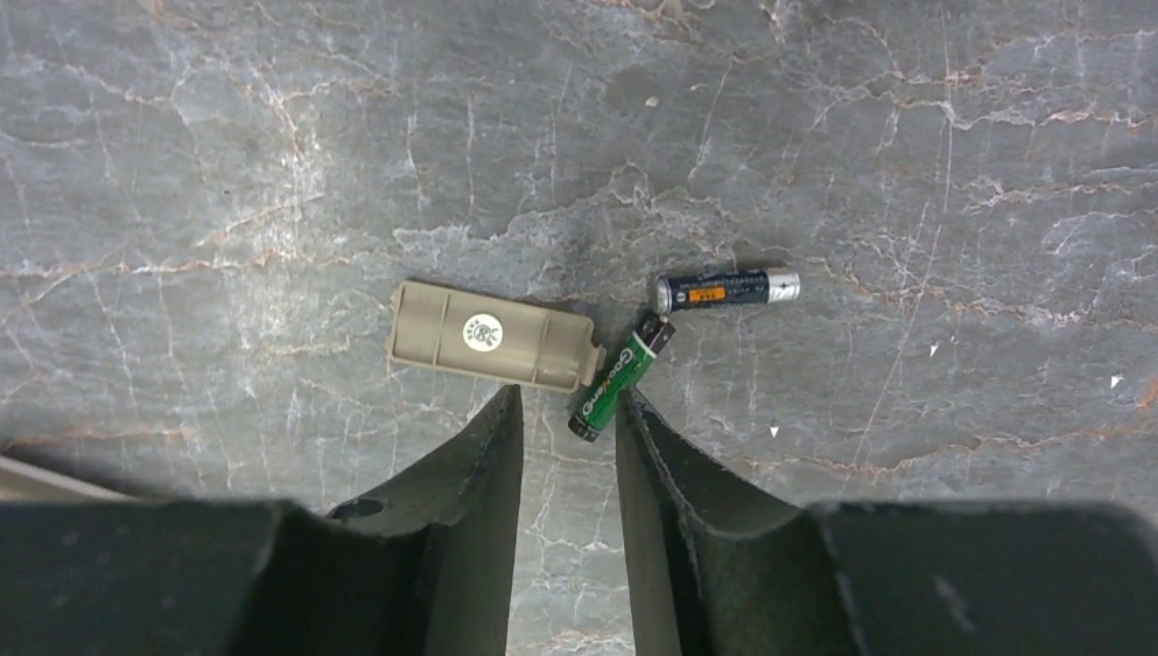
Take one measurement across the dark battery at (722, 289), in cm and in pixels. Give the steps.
True size ≈ 4.3 cm
Edge pixels: (650, 296), (799, 283)
Size in the image = √((799 − 650)² + (296 − 283)²) = 150 px
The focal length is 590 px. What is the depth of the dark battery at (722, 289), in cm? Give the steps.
Distance = focal length × true size ÷ size in the image = 590 × 4.3 ÷ 150 = 16.9 cm
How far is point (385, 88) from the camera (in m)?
0.147
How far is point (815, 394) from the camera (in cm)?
19.0
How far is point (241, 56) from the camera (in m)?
0.142
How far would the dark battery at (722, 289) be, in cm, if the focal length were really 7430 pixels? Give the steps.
Distance = focal length × true size ÷ size in the image = 7430 × 4.3 ÷ 150 = 213.0 cm
